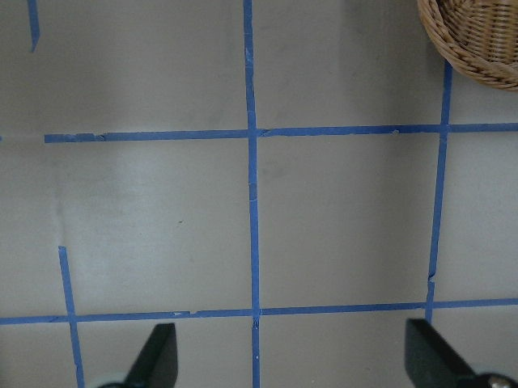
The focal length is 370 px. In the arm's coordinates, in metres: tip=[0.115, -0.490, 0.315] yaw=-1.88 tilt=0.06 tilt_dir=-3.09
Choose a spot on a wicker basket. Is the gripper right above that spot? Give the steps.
Wicker basket: at (473, 32)
Going straight down, the gripper lands at: (265, 202)
Error right in the picture ≈ 0.240 m
Error up in the picture ≈ 0.198 m
Picture right, in the arm's axes = (cos(yaw), sin(yaw)) = (cos(-1.88), sin(-1.88)) = (-0.304, -0.953)
Picture up, in the arm's axes = (-sin(yaw), cos(yaw)) = (0.953, -0.304)
Move = error right × picture right + error up × picture up = 0.240 × (-0.304, -0.953) + 0.198 × (0.953, -0.304) = (0.116, -0.289) m
New position = tip + move = (0.115, -0.490) + (0.116, -0.289) = (0.231, -0.779) m
Distance to move = √(0.116² + (-0.289)²) = 0.311 m
Lined up (within 0.02 m)? 0.311 ≥ 0.02, so no
